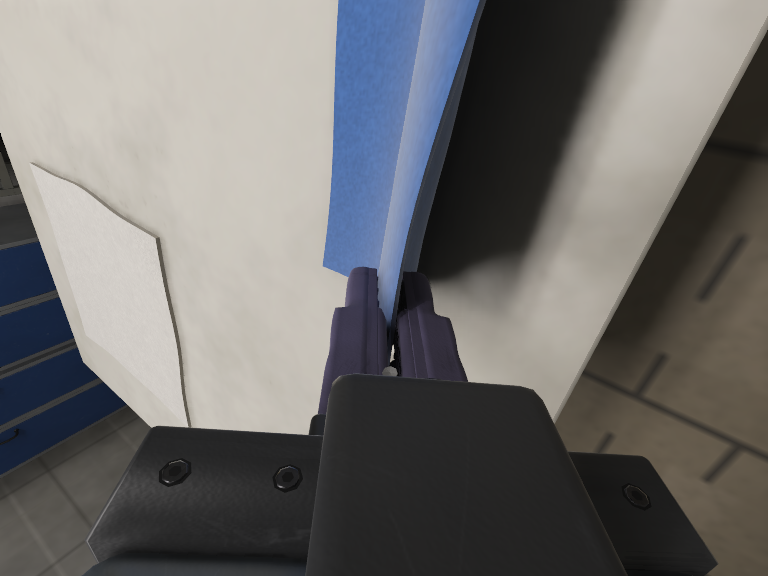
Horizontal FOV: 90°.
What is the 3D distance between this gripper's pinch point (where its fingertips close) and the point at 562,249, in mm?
88

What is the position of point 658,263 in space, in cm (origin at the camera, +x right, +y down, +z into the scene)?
(61.4, -5.5, 86.5)

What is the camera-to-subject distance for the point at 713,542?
1.028 m

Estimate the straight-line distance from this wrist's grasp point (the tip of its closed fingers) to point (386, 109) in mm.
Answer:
97

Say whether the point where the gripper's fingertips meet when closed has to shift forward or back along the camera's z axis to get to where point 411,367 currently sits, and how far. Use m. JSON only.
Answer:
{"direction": "back", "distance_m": 0.053}

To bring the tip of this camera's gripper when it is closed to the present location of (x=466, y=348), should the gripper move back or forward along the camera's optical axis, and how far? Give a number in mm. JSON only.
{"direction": "forward", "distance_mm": 74}

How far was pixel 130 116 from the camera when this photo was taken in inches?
13.70

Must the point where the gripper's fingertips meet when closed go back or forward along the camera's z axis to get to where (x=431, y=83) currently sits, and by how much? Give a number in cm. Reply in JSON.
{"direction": "back", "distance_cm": 6.0}

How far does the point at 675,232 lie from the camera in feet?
2.712

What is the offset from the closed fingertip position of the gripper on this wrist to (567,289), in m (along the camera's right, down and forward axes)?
(0.088, -0.004, 0.027)

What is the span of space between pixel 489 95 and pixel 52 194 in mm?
603

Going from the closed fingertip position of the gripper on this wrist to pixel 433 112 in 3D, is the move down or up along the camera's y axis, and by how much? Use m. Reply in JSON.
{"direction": "up", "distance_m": 0.048}

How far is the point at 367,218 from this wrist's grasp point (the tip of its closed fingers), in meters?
0.077

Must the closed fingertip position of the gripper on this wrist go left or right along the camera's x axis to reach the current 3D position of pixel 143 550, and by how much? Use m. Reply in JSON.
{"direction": "left", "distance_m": 0.034}

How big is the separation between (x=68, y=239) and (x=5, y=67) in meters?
0.214

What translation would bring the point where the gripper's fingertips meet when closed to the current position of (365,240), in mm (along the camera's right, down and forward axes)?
(-11, -32, 69)

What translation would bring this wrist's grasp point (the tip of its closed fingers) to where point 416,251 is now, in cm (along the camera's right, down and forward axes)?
(1.4, -2.1, 1.7)

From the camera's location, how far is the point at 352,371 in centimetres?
9.9

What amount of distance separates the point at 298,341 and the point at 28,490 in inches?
122.53

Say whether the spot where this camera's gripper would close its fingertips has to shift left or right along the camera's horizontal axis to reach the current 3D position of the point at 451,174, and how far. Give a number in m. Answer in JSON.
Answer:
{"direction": "right", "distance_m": 0.034}
